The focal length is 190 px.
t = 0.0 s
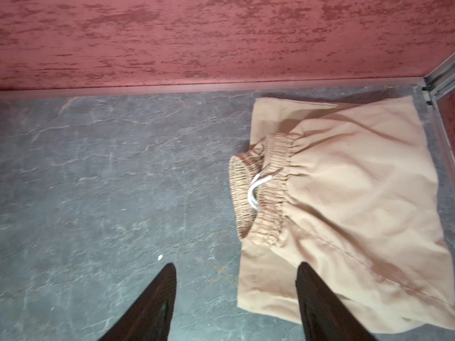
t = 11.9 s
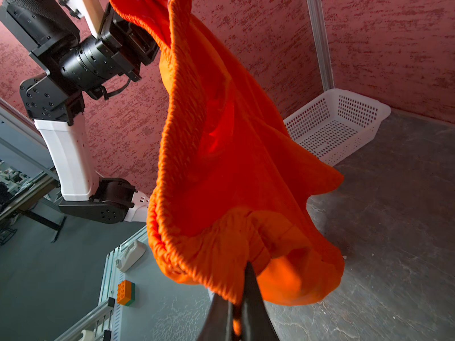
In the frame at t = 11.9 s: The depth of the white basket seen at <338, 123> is 0.737m.
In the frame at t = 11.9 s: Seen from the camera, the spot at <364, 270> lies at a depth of 0.436m.
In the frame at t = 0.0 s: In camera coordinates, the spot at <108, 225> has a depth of 0.322m.
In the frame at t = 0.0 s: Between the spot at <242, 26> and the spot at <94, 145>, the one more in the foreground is the spot at <242, 26>.
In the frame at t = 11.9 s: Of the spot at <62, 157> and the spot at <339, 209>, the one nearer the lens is the spot at <62, 157>.
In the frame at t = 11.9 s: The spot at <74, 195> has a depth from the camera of 0.417m.
